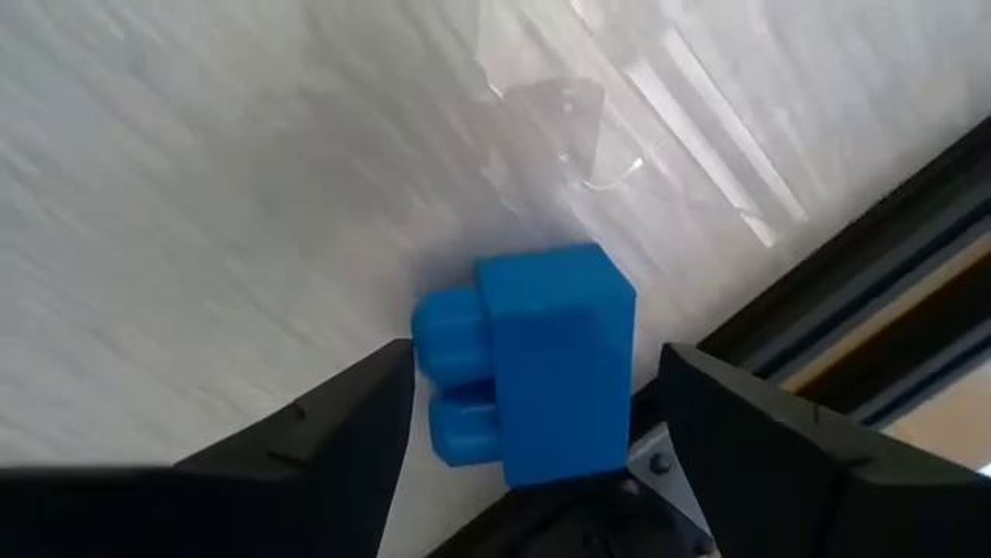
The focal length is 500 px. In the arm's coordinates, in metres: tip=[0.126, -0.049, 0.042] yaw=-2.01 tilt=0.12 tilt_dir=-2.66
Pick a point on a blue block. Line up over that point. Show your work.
Blue block: pixel (524, 340)
Spot straight below the gripper: (527, 319)
Gap right in the picture: about -0.001 m
Gap up in the picture: about -0.006 m
Picture right, in the arm's axes = (cos(yaw), sin(yaw)) = (cos(-2.01), sin(-2.01)) = (-0.425, -0.905)
Picture up, in the arm's axes = (-sin(yaw), cos(yaw)) = (0.905, -0.425)
Move = gap right * picture right + gap up * picture up = -0.001 * (-0.425, -0.905) + (-0.006) * (0.905, -0.425) = (-0.005, 0.003) m
Target = tip + move = (0.126, -0.049) + (-0.005, 0.003) = (0.121, -0.046) m
Distance to move = sqrt((-0.005)^2 + 0.003^2) = 0.006 m
Lined up before moving (within 0.02 m)? 0.006 < 0.02, so yes
